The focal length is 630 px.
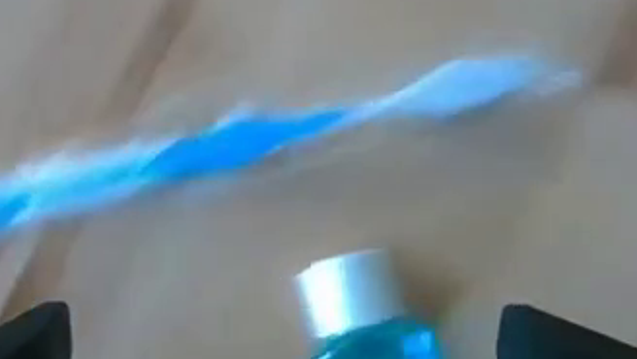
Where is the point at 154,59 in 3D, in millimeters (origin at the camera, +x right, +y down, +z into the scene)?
(-54, -39, 202)

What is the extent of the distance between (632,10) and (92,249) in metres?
0.182

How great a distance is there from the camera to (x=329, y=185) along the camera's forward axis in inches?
7.80

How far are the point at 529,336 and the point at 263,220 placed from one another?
11.0cm

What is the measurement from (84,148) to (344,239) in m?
0.088

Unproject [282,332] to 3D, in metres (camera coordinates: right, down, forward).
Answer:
(-0.011, 0.047, 0.190)

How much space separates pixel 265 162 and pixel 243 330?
0.053 m

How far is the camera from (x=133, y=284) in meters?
0.190

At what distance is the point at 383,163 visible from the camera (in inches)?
7.87

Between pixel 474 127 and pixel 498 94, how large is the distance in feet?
0.040

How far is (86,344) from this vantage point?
18.6 centimetres

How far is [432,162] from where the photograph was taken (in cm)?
20.1

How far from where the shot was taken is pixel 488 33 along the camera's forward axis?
20.8cm

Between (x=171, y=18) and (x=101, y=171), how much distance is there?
2.17 inches

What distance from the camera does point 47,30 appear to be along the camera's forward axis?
20.2 cm

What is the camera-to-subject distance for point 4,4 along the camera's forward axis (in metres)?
0.203

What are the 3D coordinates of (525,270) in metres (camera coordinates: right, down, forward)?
(0.061, 0.028, 0.197)

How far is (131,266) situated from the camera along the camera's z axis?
191mm
